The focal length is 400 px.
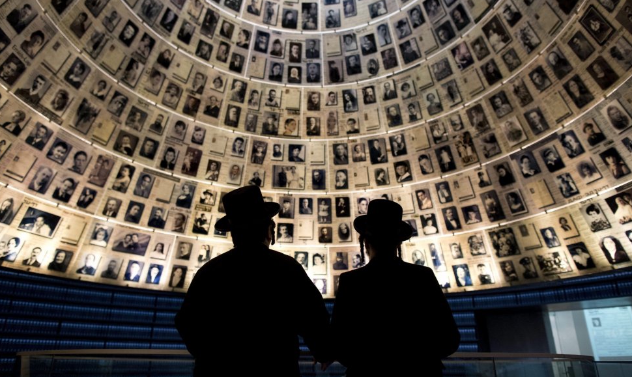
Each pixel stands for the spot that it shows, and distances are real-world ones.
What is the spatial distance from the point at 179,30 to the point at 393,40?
7.79 m

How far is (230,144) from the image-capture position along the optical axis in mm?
15077

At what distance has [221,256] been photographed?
267cm

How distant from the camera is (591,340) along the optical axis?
11056mm

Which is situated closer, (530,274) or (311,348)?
(311,348)

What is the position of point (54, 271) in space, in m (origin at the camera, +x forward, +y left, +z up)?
(11.30, 7.49, -2.39)

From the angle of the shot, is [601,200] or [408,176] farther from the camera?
[408,176]

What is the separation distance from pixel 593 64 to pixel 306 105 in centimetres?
943

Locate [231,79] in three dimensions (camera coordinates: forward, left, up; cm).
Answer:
(1508, 322, 418)

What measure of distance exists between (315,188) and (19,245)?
952 cm

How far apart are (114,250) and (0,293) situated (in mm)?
3244

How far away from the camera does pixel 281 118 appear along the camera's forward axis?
51.6 feet

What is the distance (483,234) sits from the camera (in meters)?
13.1

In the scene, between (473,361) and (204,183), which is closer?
(473,361)

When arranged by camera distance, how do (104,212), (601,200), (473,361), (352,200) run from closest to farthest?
(473,361)
(601,200)
(104,212)
(352,200)

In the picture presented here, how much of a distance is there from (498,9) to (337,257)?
10.0 metres

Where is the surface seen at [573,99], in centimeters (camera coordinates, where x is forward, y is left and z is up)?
(1088, -706, 244)

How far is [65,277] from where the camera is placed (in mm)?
11414

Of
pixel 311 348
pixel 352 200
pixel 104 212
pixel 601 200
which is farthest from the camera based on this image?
pixel 352 200

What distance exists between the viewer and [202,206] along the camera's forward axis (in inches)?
571

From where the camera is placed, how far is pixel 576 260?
10.9 m

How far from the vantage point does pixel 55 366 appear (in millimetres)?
4001

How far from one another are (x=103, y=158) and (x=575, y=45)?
14.2 meters
